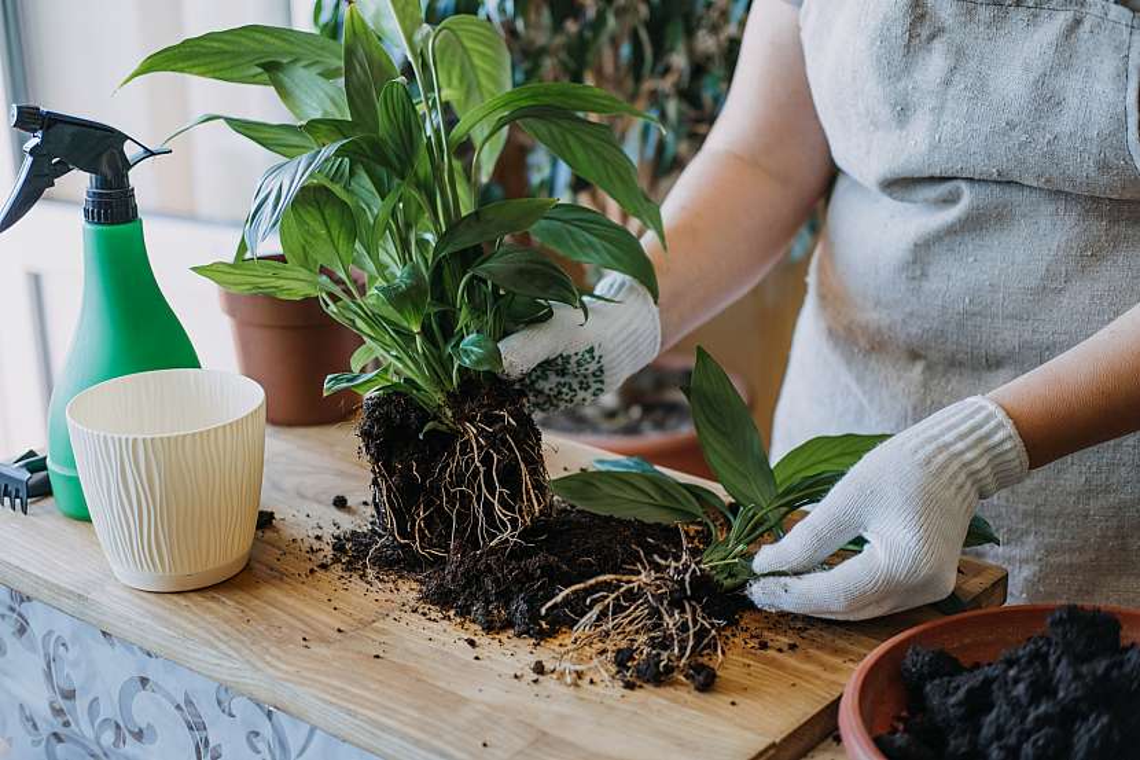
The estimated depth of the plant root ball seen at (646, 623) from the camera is 114.9 cm.
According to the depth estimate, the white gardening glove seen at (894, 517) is 114.9 cm from the camera.
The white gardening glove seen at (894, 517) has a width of 9.6 cm.
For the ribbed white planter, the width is 11.5 cm.
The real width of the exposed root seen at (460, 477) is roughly 11.5 cm.
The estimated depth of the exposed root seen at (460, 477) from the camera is 123.0 cm.
